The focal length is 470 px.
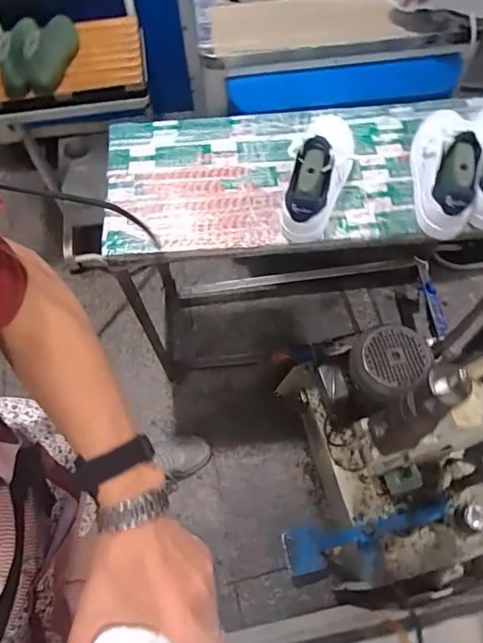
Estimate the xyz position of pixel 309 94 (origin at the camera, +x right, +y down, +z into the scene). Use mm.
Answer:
(157, -520, 1055)

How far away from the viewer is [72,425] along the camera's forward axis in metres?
0.385

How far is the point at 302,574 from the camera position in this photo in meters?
1.187

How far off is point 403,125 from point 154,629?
0.933m

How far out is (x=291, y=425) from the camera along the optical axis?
1.347 m

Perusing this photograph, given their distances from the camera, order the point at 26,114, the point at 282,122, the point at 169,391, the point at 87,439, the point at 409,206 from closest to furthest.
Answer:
1. the point at 87,439
2. the point at 409,206
3. the point at 282,122
4. the point at 26,114
5. the point at 169,391

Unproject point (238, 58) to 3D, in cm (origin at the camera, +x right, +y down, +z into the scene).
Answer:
(-0.7, -53.1, 92.8)

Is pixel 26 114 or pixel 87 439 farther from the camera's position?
pixel 26 114

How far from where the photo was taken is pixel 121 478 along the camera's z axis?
1.274 ft

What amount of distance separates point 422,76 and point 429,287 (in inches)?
26.13

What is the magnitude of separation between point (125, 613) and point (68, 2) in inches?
54.26

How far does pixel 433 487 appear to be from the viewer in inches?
42.46

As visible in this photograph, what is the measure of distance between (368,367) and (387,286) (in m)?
0.694

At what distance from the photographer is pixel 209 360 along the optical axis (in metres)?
1.399

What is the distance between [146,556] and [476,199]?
0.709m

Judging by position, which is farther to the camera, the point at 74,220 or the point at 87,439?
the point at 74,220

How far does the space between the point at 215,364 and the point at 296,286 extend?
383mm

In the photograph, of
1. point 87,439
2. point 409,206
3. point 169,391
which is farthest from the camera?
point 169,391

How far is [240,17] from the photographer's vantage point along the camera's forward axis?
3.216 ft

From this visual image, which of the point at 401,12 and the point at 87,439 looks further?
the point at 401,12

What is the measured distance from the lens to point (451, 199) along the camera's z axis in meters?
0.728

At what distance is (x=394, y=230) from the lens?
2.698 feet

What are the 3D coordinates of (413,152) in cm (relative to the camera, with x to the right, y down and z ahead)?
(30.6, -30.1, 82.2)
